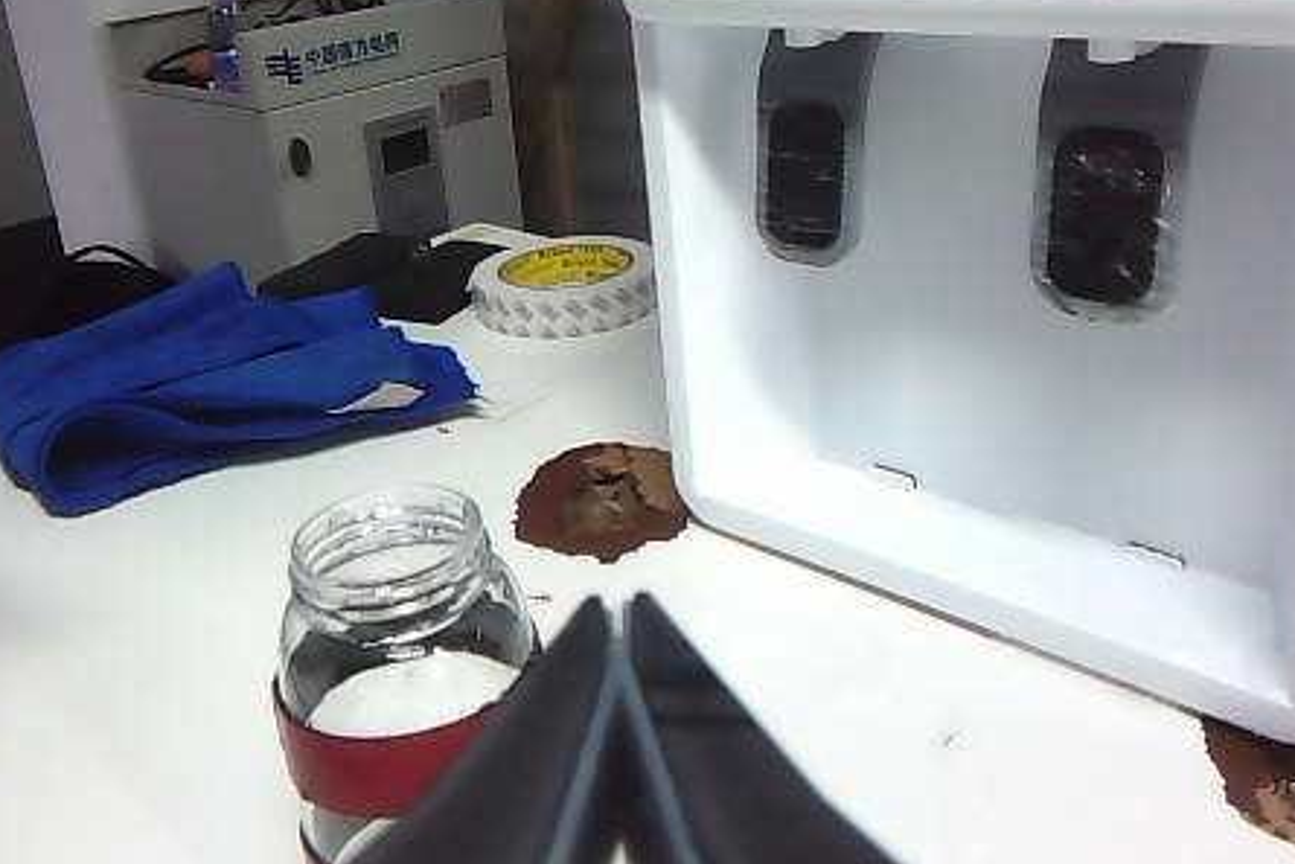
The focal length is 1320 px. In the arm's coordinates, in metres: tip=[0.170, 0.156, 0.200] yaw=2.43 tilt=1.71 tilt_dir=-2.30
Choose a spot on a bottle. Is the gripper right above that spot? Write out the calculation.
Bottle: at (400, 650)
Going straight down, the gripper lands: below the picture
Offset right in the picture ≈ -0.042 m
Offset up in the picture ≈ 0.155 m
Picture right, in the arm's axes = (cos(yaw), sin(yaw)) = (cos(2.43), sin(2.43)) = (-0.757, 0.653)
Picture up, in the arm's axes = (-sin(yaw), cos(yaw)) = (-0.653, -0.757)
Move = offset right × picture right + offset up × picture up = -0.042 × (-0.757, 0.653) + 0.155 × (-0.653, -0.757) = (-0.069, -0.145) m
New position = tip + move = (0.170, 0.156) + (-0.069, -0.145) = (0.101, 0.011) m
Distance to move = √((-0.069)² + (-0.145)²) = 0.161 m
Lined up (within 0.02 m)? 0.161 ≥ 0.02, so no
